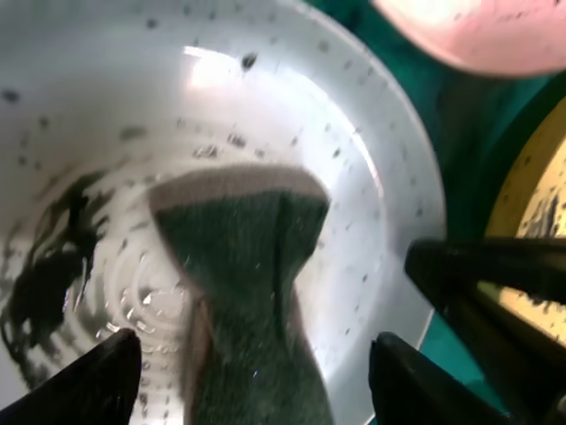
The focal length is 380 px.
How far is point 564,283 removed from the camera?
104 mm

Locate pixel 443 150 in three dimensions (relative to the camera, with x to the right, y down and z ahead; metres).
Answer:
(0.063, -0.024, 0.155)

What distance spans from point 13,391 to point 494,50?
198mm

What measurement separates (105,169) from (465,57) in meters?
0.120

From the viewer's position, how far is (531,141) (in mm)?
164

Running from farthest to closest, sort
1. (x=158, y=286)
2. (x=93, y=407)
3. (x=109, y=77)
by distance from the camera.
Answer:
(x=158, y=286) → (x=109, y=77) → (x=93, y=407)

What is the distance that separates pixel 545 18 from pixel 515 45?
1.6 centimetres

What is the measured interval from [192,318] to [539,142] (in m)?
0.155

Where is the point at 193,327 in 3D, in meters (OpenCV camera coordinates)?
(-0.031, 0.040, 0.131)

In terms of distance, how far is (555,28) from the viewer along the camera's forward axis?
142mm

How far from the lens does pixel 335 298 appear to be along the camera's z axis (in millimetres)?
151

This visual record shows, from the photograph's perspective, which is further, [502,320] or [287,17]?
[502,320]

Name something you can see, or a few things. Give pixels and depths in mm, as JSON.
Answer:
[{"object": "dark green sponge", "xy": [255, 272], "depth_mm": 108}]

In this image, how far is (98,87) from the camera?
0.336 ft

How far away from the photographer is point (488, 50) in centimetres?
13.6

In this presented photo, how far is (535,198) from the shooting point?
176 mm

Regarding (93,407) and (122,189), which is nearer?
(93,407)

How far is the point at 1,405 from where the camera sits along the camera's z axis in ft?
0.380
